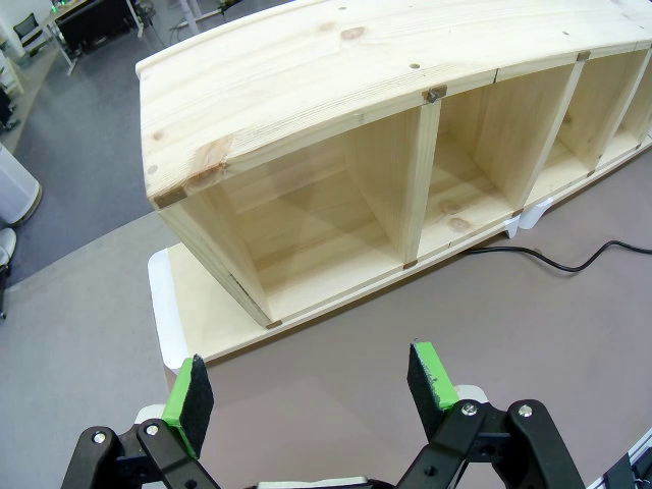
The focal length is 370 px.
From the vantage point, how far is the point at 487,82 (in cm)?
24.8

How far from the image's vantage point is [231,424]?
1.493ft

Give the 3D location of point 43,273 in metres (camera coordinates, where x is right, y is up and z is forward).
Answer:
(-1.513, -0.126, 1.569)

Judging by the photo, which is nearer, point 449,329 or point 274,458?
point 274,458

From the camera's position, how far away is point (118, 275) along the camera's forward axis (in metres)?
1.479

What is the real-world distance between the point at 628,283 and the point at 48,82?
4313mm

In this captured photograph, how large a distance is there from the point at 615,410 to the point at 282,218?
0.572 m

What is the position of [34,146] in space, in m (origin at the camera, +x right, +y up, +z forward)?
(-2.234, 0.796, 2.118)

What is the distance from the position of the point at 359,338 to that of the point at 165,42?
294.9 centimetres

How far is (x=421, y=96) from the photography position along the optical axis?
236 mm

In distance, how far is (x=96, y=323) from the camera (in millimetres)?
1385

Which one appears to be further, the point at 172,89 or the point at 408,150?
the point at 408,150

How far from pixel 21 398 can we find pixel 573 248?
2.131 meters

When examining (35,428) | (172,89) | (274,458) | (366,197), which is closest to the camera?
(172,89)

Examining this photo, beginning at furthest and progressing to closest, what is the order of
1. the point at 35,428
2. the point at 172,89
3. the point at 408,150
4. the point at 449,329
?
the point at 35,428 > the point at 449,329 > the point at 408,150 > the point at 172,89

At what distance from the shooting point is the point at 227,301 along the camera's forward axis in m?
0.494

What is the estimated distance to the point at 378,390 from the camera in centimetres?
45.6

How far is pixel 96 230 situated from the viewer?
160.6cm

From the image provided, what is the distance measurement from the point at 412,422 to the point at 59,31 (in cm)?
388.1

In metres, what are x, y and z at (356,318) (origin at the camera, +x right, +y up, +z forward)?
(0.042, -0.095, 0.507)

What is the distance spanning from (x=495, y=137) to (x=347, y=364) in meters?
0.370

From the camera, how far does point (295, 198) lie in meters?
0.534

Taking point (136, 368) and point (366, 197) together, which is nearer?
point (366, 197)
